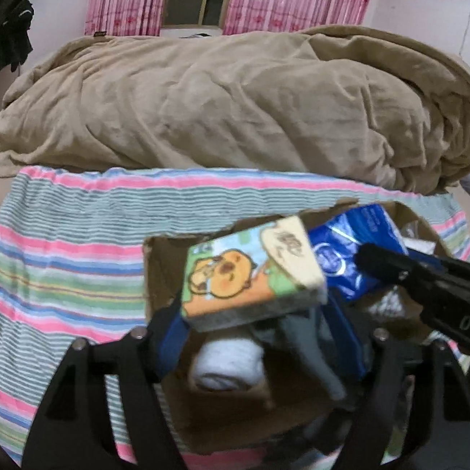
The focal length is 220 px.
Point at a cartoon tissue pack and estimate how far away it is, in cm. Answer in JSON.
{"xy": [248, 275], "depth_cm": 9.4}
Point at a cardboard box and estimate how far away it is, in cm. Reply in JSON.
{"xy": [165, 259], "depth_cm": 13.6}
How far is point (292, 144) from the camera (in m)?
0.28
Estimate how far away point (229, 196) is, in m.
0.24
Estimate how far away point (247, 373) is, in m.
0.10
